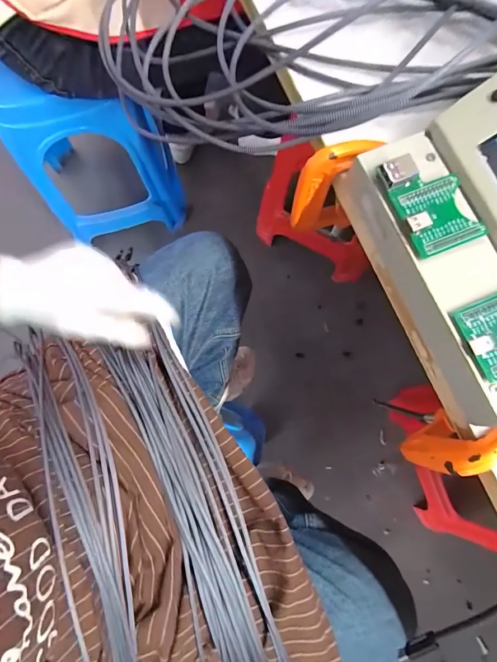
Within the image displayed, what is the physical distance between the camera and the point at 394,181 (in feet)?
0.623

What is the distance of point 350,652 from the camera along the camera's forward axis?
1.064 feet

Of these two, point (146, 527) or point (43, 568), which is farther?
point (146, 527)

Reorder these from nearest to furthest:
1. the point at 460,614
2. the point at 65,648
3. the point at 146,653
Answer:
the point at 65,648 < the point at 146,653 < the point at 460,614

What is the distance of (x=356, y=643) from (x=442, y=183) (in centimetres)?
40.5

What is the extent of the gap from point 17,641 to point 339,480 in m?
0.851

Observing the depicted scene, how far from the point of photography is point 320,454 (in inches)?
36.22

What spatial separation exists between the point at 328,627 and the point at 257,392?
0.686 meters

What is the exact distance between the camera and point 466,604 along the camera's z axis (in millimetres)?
802

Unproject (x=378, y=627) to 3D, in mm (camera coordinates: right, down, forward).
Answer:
(126, 287, 330)

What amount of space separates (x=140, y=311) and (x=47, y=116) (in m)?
0.574

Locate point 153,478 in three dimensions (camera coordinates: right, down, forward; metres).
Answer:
(-0.091, 0.142, 0.326)

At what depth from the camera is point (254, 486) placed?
341 millimetres

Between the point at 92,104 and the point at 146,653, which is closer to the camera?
the point at 146,653

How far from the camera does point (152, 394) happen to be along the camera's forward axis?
1.150 ft

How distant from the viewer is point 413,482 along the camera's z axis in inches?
34.49

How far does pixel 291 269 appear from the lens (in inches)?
40.00

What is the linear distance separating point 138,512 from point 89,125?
27.63 inches

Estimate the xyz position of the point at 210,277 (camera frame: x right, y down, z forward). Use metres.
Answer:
(-0.046, -0.064, 0.415)

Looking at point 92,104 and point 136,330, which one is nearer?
point 136,330

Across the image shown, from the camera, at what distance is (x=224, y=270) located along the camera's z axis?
42.7cm

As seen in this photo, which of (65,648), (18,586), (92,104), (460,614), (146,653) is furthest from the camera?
(460,614)

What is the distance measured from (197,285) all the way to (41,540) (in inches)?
11.02
